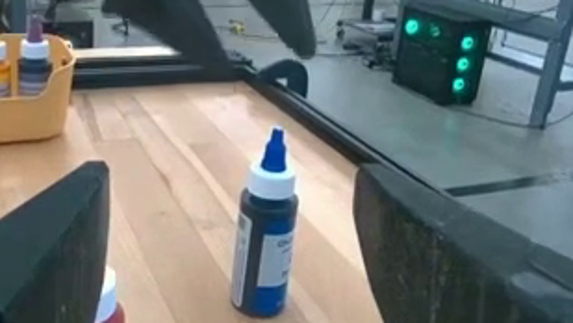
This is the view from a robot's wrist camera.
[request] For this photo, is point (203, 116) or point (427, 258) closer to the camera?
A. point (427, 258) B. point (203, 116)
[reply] A
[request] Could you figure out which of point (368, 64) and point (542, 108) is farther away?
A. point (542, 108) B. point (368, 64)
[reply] B
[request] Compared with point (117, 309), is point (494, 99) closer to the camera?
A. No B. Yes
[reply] A
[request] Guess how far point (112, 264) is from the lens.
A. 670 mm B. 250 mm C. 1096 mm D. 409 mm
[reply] D
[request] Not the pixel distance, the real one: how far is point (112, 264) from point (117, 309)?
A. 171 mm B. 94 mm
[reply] A
